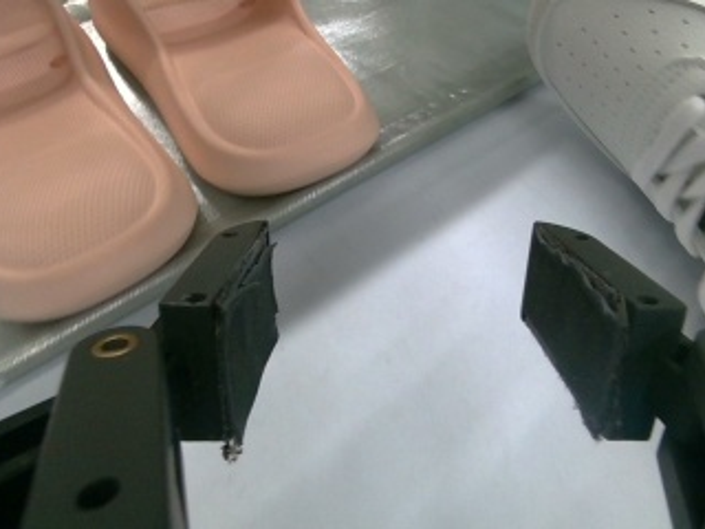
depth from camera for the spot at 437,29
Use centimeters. 31.0 cm
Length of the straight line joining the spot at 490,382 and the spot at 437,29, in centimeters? 24.2 cm
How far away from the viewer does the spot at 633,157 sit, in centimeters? 18.0 cm
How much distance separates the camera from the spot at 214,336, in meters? 0.077 m
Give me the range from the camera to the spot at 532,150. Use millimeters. 239 mm
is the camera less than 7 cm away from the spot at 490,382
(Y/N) N
